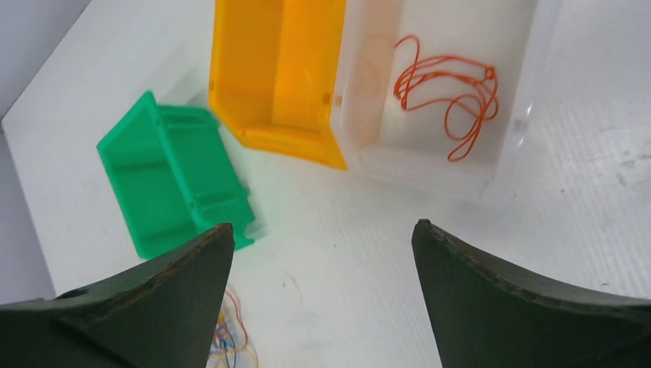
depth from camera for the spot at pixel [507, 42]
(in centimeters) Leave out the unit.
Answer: 24.2
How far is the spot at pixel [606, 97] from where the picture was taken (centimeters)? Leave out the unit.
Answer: 21.8
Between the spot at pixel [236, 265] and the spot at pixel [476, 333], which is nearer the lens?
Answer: spot at pixel [476, 333]
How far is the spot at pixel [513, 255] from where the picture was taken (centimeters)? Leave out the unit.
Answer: 25.6
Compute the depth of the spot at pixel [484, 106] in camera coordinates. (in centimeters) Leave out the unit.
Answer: 25.3
